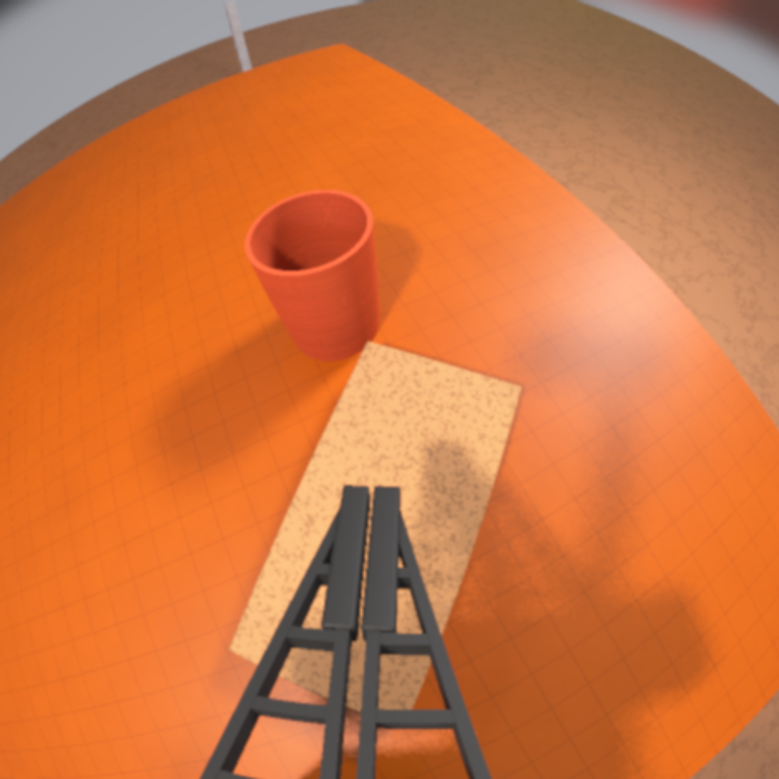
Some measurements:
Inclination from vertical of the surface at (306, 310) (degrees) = 2
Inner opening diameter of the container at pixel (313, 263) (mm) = 62
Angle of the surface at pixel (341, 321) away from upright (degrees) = 3
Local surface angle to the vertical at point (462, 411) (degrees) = 90
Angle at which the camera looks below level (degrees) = 62
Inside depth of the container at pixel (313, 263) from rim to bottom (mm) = 79
